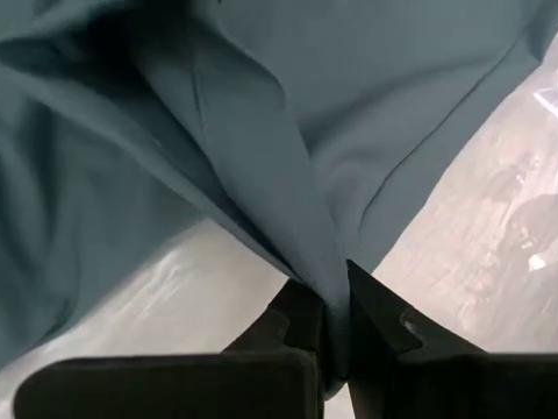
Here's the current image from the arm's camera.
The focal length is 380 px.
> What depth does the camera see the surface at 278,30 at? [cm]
approximately 20.9 cm
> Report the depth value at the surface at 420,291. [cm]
approximately 24.2 cm
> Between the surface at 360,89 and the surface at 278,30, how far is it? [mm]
approximately 59 mm
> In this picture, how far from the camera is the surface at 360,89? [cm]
approximately 22.8 cm
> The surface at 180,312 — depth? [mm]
approximately 199 mm
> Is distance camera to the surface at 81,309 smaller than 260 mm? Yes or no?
yes
